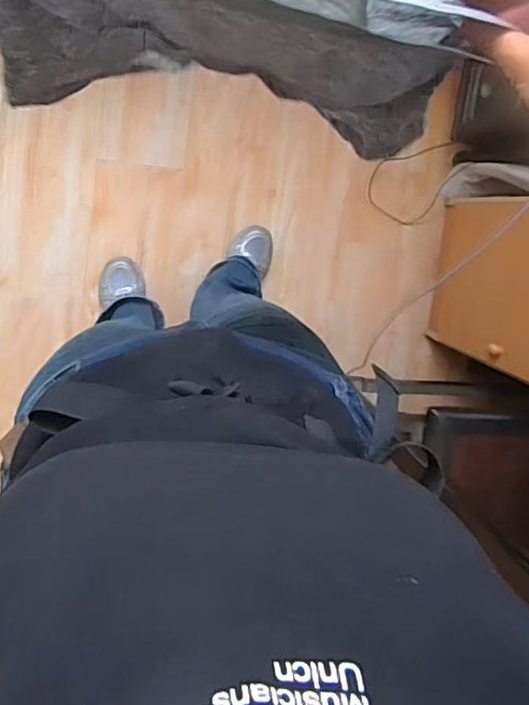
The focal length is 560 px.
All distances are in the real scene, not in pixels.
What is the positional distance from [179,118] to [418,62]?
2.981ft

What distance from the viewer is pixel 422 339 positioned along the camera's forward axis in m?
1.404

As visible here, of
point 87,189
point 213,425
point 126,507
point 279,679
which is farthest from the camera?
point 87,189

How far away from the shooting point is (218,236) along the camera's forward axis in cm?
124.9

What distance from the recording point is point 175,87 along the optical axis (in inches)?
44.61

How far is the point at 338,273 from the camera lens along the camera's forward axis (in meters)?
1.321

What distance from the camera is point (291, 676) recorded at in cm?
19.6

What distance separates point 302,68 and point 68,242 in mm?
914

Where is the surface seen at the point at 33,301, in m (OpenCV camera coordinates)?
(-0.532, -0.126, 1.220)

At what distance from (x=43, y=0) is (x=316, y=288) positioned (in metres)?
1.037

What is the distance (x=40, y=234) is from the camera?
1.173m

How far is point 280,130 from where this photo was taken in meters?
1.215

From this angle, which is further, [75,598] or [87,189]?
[87,189]

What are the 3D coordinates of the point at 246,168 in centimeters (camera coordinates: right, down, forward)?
(-4.7, -43.1, 122.5)

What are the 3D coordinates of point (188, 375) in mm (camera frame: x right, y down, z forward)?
(-55, 11, 390)

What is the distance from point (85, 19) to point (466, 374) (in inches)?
48.17

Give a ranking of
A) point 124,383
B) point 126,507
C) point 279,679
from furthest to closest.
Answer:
point 124,383
point 126,507
point 279,679

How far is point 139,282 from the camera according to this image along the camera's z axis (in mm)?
1219

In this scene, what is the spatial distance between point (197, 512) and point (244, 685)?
60mm

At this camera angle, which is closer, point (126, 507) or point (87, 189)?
point (126, 507)

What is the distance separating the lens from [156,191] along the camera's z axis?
1208 millimetres

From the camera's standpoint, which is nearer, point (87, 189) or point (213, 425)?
point (213, 425)

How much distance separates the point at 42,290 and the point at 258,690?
3.851 feet
